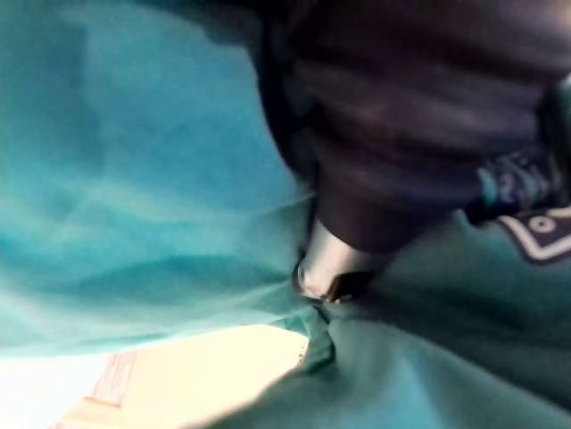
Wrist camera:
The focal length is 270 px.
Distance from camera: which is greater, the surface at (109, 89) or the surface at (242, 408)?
surface at (242, 408)
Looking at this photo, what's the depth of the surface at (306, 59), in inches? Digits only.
2.4
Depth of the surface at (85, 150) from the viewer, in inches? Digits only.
2.5
